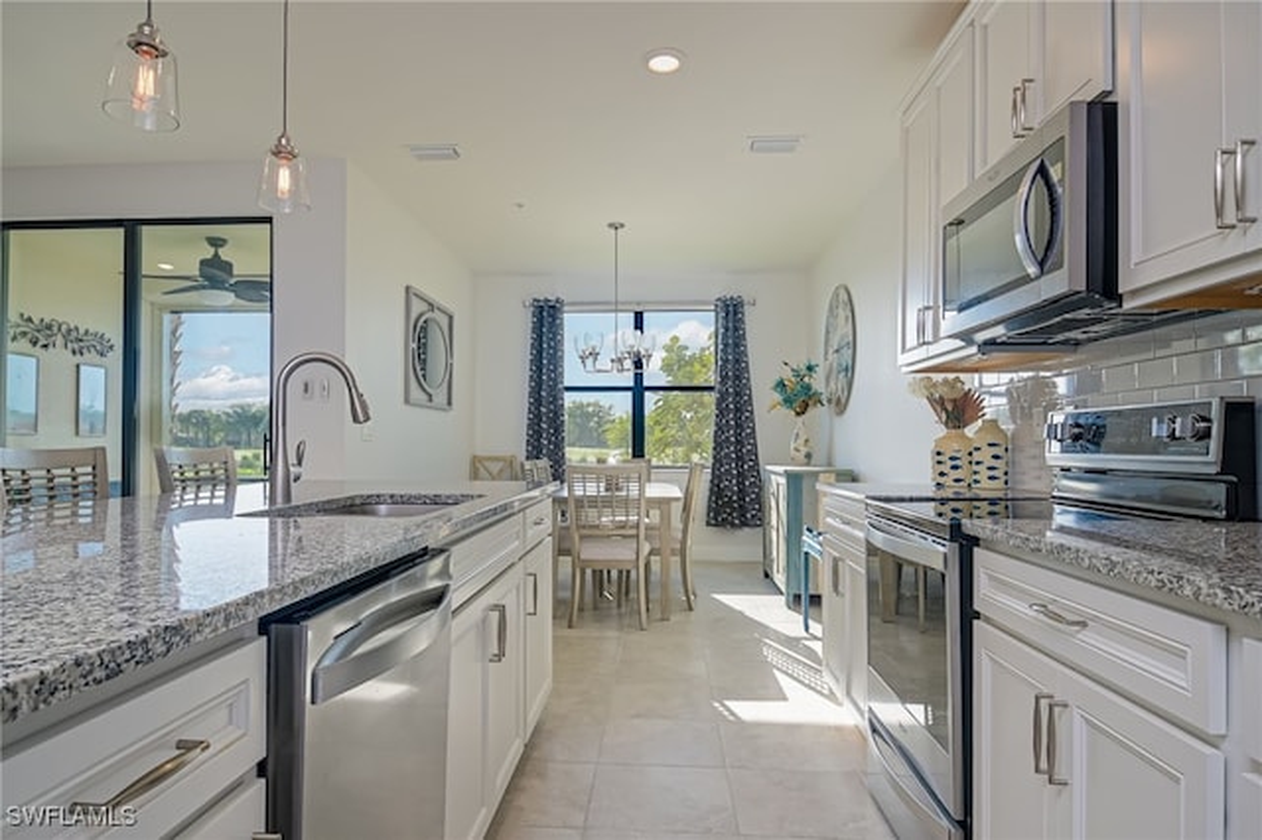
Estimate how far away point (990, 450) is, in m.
2.365
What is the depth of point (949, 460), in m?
2.432
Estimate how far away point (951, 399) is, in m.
2.570
